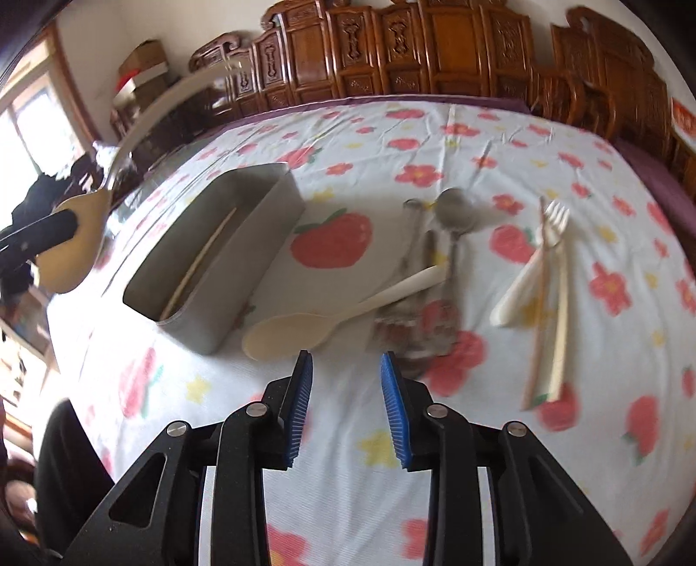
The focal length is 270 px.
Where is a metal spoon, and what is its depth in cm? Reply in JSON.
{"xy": [455, 209], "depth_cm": 22.5}
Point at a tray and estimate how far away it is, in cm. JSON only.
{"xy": [261, 209], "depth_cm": 22.0}
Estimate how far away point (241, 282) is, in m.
0.214
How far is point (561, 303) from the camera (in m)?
0.159
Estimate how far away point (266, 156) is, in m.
0.430
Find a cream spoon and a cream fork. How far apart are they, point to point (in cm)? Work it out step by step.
Cream spoon: at (331, 318), depth ≈ 19.8 cm
Cream fork: at (553, 231), depth ≈ 19.4 cm
Gap in the image plane ≈ 22.1 cm
Depth gap = 19.8 - 19.4 = 0.4 cm
Distance = sqrt(gap in the image plane^2 + depth gap^2) = sqrt(22.1^2 + 0.4^2) = 22.1 cm
